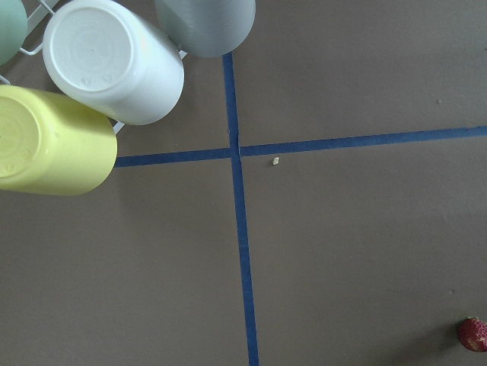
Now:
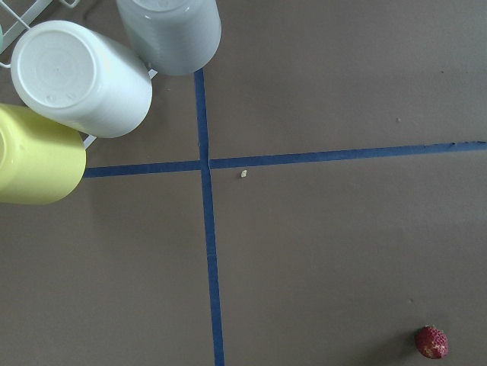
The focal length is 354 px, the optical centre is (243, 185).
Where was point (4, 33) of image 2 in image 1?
[28, 16]
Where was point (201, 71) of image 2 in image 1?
[230, 54]
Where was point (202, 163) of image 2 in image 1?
[232, 151]
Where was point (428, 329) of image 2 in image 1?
[471, 320]
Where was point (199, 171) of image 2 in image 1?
[229, 159]
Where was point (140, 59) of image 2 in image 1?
[170, 39]
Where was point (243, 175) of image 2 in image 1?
[275, 163]
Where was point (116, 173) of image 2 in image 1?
[144, 162]
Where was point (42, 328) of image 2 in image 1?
[73, 321]
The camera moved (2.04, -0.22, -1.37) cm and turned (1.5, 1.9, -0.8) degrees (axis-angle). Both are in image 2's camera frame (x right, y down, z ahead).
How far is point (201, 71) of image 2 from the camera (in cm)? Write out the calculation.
Same point in image 1: (230, 54)
Lens distortion: small
Corrected for the turn = (230, 54) rotated by (-1.5, -1.9, 0.8) degrees = (220, 64)
Disparity in x = 220 - 201 = 19 px
Pixels from centre = 220 - 243 = -23 px
Depth = (focal length × move right - pixels from centre × move ahead) / disparity = (354 × 2.04 - (-23) × (-1.37)) / 19 = (722.16 - 31.51) / 19 = 690.65 / 19 = 36.4 cm
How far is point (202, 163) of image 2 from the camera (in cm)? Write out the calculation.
Same point in image 1: (232, 151)
Lens distortion: small
Corrected for the turn = (232, 151) rotated by (-1.5, -1.9, 0.8) degrees = (221, 160)
Disparity in x = 221 - 202 = 19 px
Pixels from centre = 221 - 243 = -22 px
Depth = (focal length × move right - pixels from centre × move ahead) / disparity = (354 × 2.04 - (-22) × (-1.37)) / 19 = (722.16 - 30.14) / 19 = 692.02 / 19 = 36.4 cm
